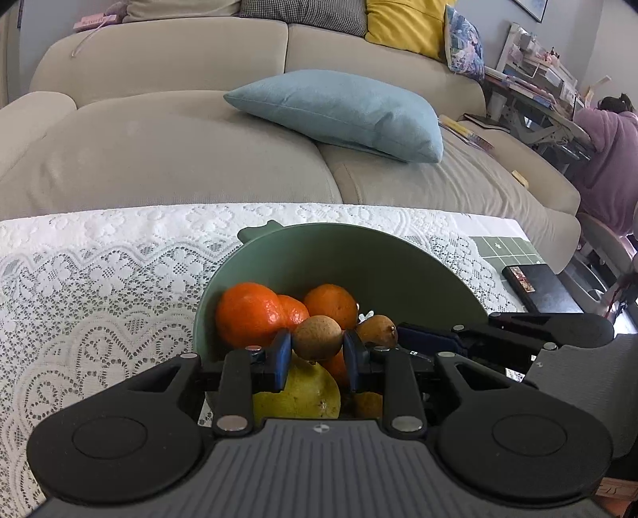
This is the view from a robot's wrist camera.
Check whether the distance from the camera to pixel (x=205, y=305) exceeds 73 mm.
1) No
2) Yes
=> 2
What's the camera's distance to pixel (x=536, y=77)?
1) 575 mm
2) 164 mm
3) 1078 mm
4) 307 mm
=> 3
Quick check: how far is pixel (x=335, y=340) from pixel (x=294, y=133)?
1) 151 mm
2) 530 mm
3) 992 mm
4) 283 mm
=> 2
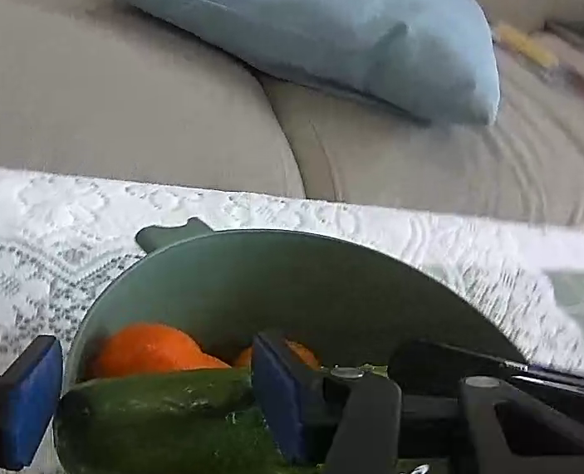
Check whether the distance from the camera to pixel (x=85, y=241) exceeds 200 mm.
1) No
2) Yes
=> 2
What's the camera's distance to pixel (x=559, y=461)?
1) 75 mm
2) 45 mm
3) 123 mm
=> 1
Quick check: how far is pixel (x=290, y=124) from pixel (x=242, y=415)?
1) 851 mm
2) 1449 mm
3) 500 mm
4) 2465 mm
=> 3
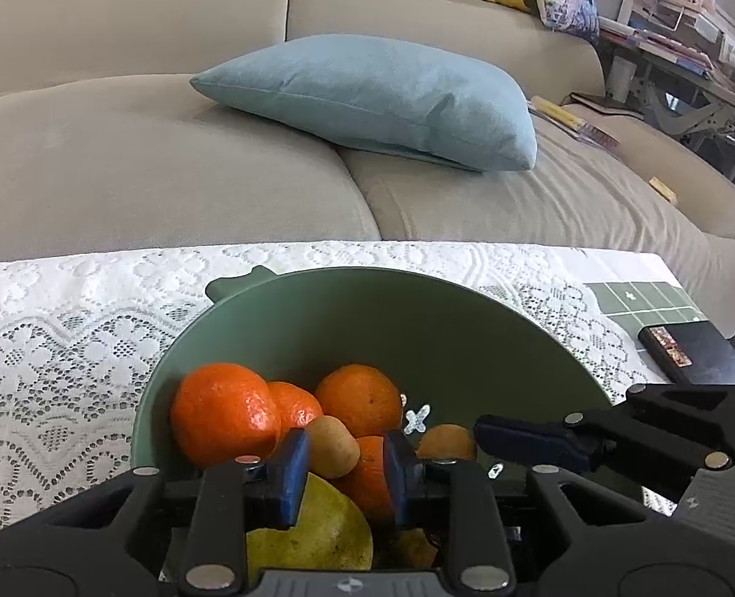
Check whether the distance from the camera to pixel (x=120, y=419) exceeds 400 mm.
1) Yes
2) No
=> 2
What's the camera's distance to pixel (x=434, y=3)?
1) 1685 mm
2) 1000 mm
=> 2
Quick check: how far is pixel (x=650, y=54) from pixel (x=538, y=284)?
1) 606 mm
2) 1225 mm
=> 2
